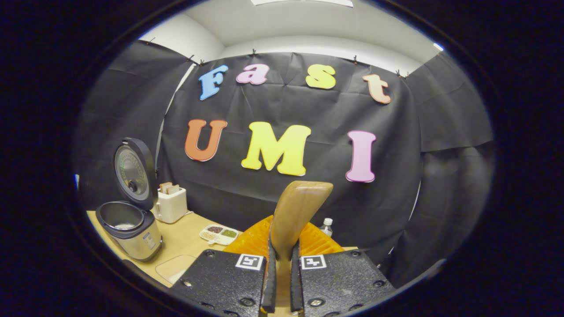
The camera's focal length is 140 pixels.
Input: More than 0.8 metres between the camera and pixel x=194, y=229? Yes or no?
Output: No
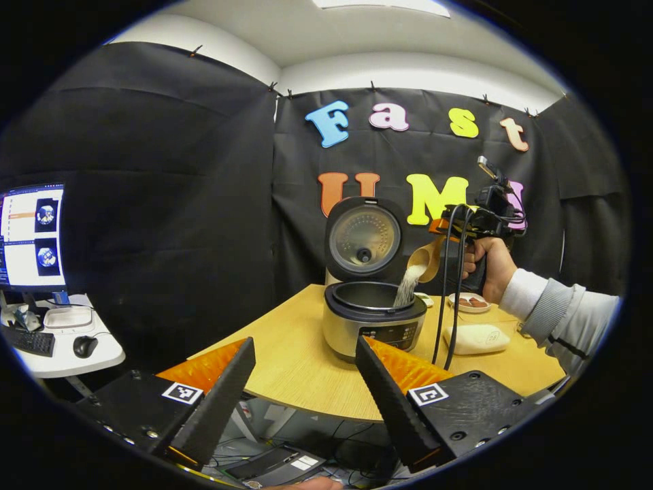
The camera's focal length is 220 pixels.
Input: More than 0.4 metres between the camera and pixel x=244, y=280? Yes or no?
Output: Yes
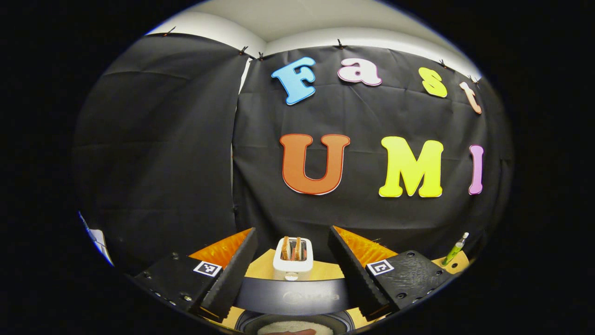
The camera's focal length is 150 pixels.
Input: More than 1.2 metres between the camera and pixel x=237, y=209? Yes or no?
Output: No
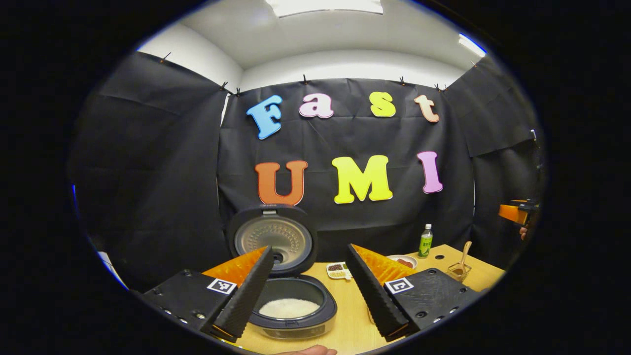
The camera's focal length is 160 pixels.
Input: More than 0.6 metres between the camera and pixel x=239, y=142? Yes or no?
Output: Yes
